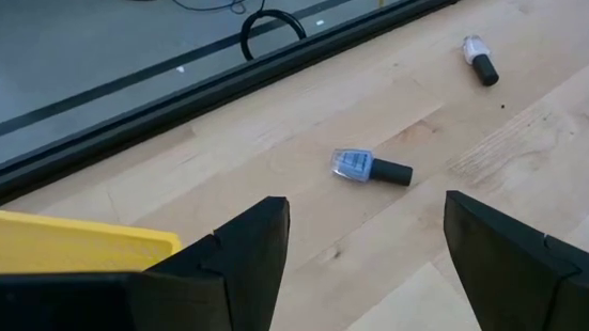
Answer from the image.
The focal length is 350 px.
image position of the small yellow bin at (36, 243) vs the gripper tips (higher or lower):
Lower.
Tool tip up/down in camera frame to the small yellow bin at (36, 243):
Down.
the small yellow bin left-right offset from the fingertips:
Left 179 millimeters.
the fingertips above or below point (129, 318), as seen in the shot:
Above.
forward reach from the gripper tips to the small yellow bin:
67 millimeters.
